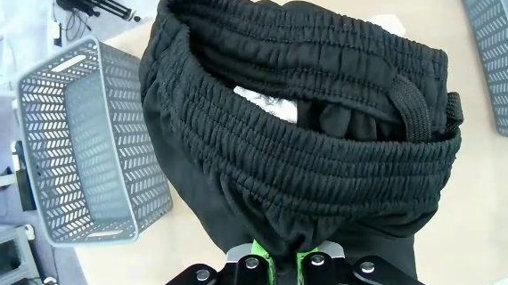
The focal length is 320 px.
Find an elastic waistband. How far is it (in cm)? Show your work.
Position in the image: (301, 134)
Edges: (269, 204), (329, 11)
Span in pixels = sqrt((329 - 269)^2 + (204 - 11)^2) = 202 px
Physical span ≈ 7.0 cm
Distance from the camera = focal length * physical span / span in pixels = 320 * 7.0 / 202 = 11.1 cm
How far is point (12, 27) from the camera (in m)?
1.588
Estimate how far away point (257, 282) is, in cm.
9.3
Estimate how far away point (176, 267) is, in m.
0.524
